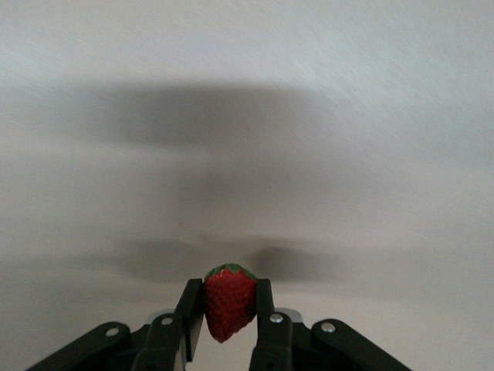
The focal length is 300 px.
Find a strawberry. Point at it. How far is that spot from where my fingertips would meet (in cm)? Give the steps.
Where the fingertips would meet: pixel (229, 295), depth ≈ 16.4 cm
Strawberry: pixel (228, 284), depth ≈ 14.6 cm
Ahead = object depth - fingertip depth = 14.6 - 16.4 = -1.8 cm
Right of the fingertips ≈ 0.1 cm
Down from the fingertips ≈ -1.2 cm
Total distance = sqrt(ahead^2 + right^2 + down^2) = sqrt((-1.8)^2 + 0.1^2 + (-1.2)^2) = 2.2 cm
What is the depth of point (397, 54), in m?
0.148
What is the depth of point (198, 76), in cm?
15.7
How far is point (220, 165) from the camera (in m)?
0.170
